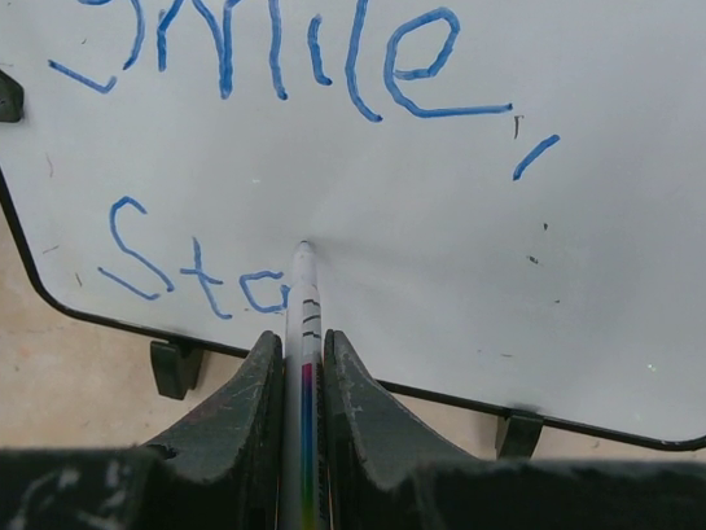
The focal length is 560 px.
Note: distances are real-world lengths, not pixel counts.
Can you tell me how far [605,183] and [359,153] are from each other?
0.251 ft

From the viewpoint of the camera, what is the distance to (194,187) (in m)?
0.207

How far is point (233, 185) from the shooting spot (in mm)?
203

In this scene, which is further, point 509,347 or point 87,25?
point 509,347

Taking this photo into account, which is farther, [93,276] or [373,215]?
[93,276]

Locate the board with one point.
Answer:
(615, 210)

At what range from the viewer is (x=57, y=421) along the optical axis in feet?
0.882

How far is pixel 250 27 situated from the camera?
16.5cm

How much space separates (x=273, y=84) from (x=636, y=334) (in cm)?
15.5

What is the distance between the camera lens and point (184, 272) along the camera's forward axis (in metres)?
0.235

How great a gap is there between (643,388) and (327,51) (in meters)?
0.172

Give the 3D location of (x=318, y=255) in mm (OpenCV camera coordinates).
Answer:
(-14, -3, 215)

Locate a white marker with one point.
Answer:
(303, 327)

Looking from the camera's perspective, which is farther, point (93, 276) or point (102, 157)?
point (93, 276)

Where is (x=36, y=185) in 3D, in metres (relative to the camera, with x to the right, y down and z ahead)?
(-0.129, -0.032, 0.221)

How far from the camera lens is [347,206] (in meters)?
0.198

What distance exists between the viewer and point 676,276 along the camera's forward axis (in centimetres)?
18.9

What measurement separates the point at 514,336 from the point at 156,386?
0.564 ft

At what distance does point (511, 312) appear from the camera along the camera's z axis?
0.212m
